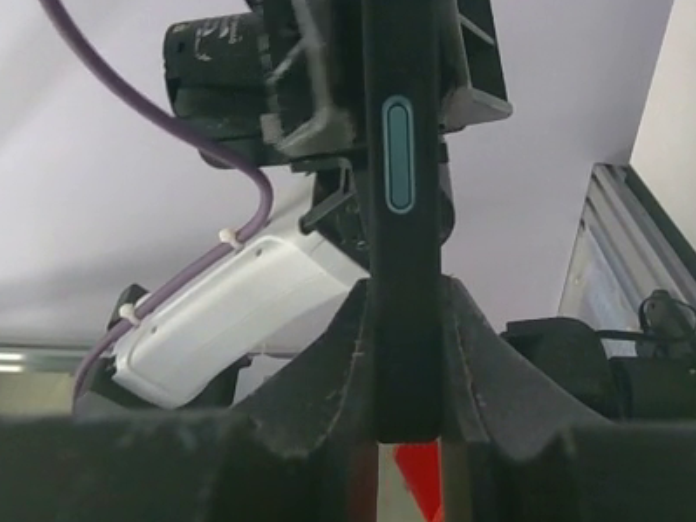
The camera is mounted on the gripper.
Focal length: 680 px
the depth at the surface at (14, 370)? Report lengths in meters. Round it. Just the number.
0.90

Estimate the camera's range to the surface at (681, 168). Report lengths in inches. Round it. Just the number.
21

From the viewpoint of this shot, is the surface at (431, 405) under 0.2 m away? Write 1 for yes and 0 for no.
1

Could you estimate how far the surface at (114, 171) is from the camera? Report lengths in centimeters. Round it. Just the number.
75

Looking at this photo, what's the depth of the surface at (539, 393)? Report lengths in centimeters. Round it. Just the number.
8

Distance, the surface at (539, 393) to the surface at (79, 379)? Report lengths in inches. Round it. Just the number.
16

